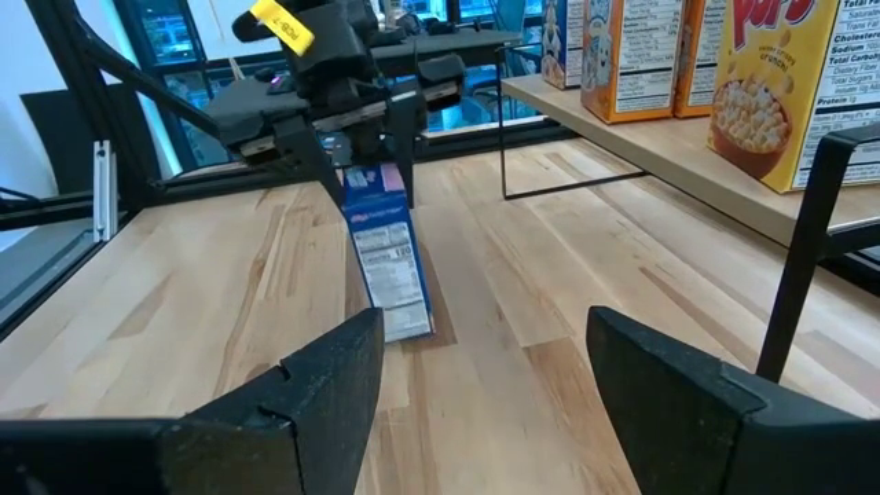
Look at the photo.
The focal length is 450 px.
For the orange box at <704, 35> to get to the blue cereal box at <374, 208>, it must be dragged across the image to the left.
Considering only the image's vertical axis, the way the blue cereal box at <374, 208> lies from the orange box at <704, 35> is down.
